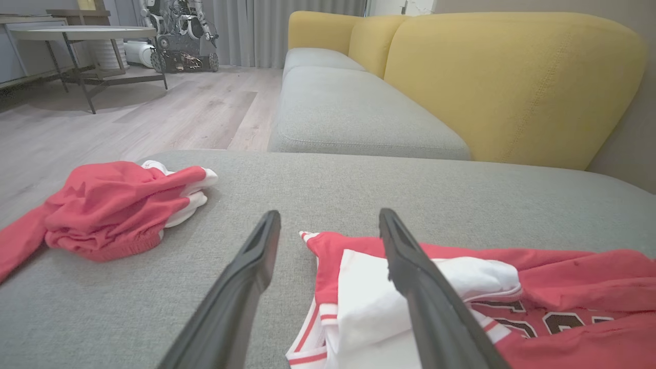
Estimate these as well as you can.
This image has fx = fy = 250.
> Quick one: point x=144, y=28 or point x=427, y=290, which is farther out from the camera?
Point x=144, y=28.
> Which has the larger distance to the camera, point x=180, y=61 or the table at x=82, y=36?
Point x=180, y=61.
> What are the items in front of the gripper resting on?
They are resting on a grey fabric sofa seat.
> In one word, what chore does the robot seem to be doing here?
Tidying
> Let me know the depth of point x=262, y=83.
Approx. 8.5 ft.
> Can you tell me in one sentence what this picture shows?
Two dark gripper fingers reach toward red and white clothes lying on a grey sofa with yellow backrests, with a round table in the background.
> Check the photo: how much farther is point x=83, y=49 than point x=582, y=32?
Approx. 6.3 ft.
